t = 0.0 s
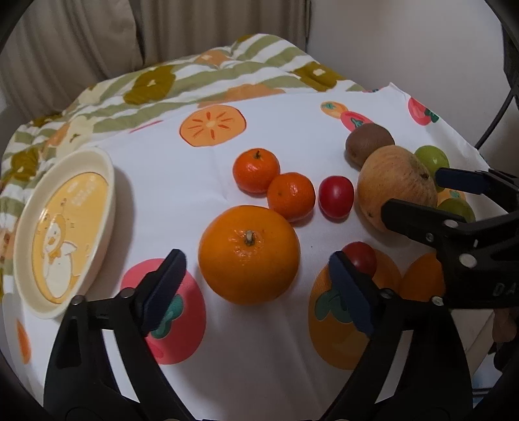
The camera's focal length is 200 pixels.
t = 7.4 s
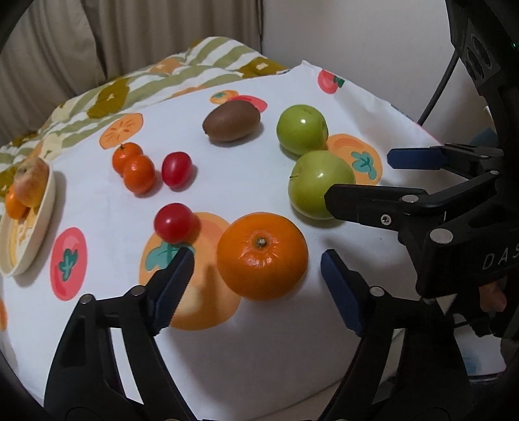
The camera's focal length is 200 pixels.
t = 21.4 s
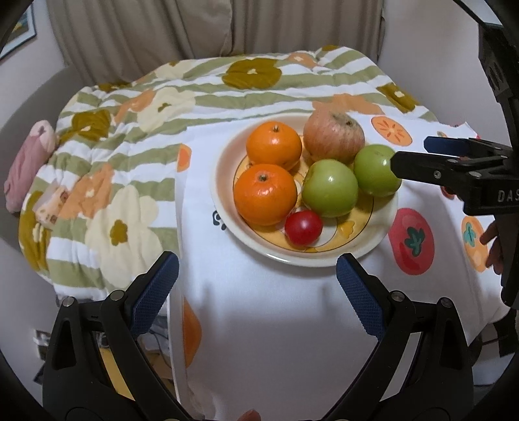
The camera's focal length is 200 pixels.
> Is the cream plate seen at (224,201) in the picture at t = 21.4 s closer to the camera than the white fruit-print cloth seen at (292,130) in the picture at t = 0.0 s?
yes
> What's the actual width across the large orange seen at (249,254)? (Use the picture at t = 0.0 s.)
5.6 cm
